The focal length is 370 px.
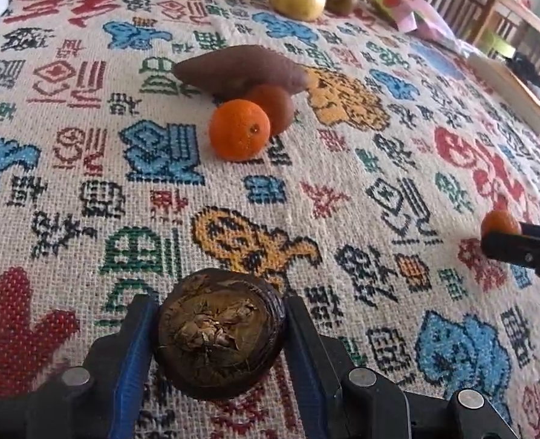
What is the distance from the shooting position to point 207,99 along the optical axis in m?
0.238

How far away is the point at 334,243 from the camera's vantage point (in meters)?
0.190

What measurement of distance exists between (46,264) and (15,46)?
0.680ft

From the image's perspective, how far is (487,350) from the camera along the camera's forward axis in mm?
177

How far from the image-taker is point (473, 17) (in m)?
1.682

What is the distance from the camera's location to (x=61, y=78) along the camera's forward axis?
209 millimetres

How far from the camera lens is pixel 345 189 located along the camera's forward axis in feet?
0.720

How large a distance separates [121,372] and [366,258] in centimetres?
14.4

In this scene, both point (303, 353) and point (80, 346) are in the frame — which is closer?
point (303, 353)

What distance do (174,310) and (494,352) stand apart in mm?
182

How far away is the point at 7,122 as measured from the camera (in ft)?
0.563

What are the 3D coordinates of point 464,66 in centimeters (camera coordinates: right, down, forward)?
(34.0, -25.2, 53.9)

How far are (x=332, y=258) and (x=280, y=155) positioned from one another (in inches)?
2.86

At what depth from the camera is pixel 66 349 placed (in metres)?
0.115

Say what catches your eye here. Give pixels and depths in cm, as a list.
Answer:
- darker orange fruit (274, 106): 21.1 cm
- sweet potato (239, 69): 22.0 cm
- patterned cloth (76, 197): 15.8 cm

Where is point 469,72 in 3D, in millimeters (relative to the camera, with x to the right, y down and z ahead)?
(346, -240, 533)

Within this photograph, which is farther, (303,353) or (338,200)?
(338,200)
